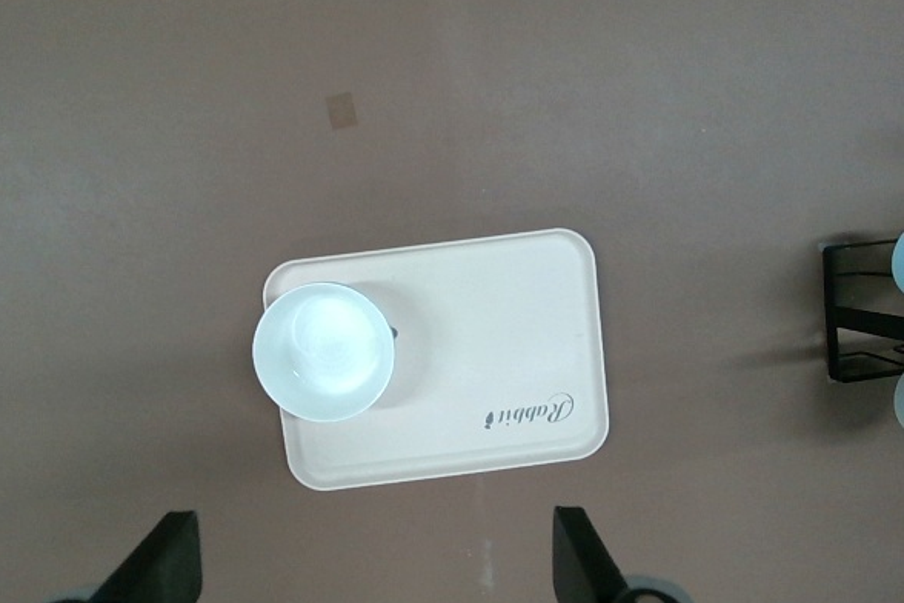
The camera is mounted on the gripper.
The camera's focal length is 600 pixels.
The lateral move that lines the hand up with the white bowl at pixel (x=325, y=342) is 7.4 cm to the left.
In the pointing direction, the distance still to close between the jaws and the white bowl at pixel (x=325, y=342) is 37.8 cm.
